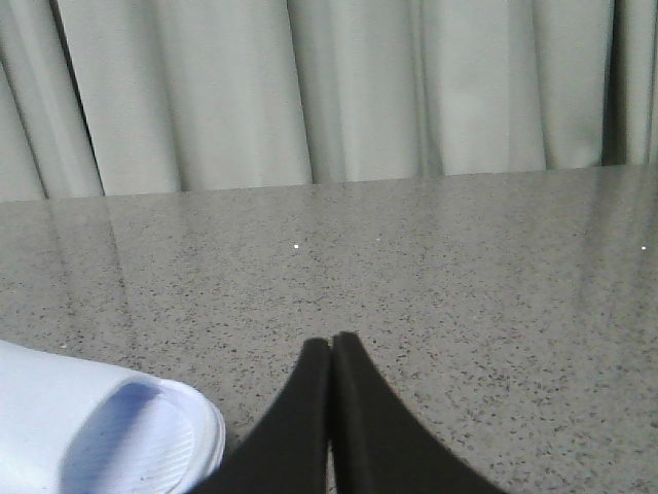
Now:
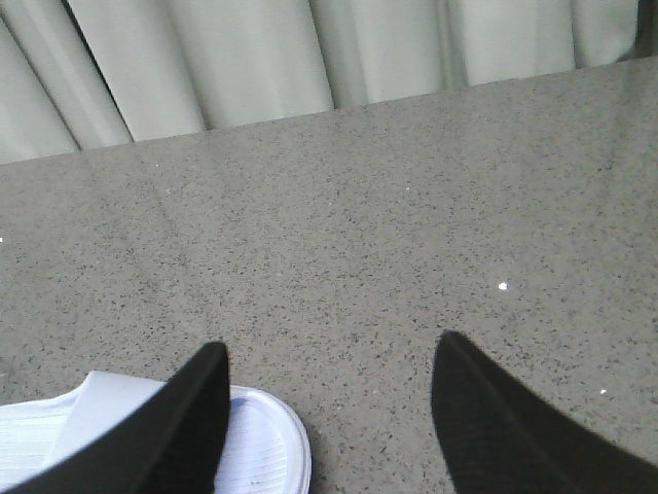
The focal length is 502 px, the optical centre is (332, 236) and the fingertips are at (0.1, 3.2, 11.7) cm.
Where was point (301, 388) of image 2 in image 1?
[230, 398]
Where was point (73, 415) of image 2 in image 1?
out of view
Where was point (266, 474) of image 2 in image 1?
[162, 470]
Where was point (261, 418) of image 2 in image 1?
[173, 411]
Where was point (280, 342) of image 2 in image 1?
[215, 355]
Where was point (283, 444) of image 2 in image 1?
[192, 440]
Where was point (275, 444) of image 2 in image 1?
[182, 441]
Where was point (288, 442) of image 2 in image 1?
[198, 435]
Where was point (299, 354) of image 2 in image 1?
[235, 366]
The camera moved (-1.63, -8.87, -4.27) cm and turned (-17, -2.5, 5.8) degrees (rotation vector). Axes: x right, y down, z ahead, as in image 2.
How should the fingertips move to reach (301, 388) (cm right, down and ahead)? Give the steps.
Match in image 1: (230, 398)
Lens distortion: small
Without the rotation = (230, 398) rotated by (17, 2.5, -5.8) degrees = (266, 251)
Shift in y = 251 - 388 = -137 px
Pixels from centre = 251 - 236 = 15 px
Depth = (focal length * move down - pixels from centre * move ahead) / shift = (502 * (-8.87) - 15 * (-4.27)) / (-137) = (-4452.74 - (-64.05)) / (-137) = -4388.69 / (-137) = 32.0 cm
Right of the camera = (x - centre x) * depth / focal length = (301 - 332) * 32.0 / 502 = -2.0 cm
Down from the camera = (y - centre y) * depth / focal length = (388 - 236) * 32.0 / 502 = 9.7 cm
Offset = (right, down, depth) - fingertips = (-2.0, 9.7, 32.0) - (0.1, 3.2, 11.7) = (-2.1, 6.5, 20.3) cm
Would closing now pinch that exact spot? no
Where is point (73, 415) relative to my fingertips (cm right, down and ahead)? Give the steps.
Match in image 1: out of view, so can't triangulate
Estimated depth ~ 25.9 cm
Right of the camera ~ -13.2 cm
Down from the camera ~ 9.1 cm
Offset = (right, down, depth) - fingertips = (-13.2, 9.1, 25.9) - (0.1, 3.2, 11.7) = (-13.3, 5.9, 14.2) cm
Would closing now pinch that exact spot? no
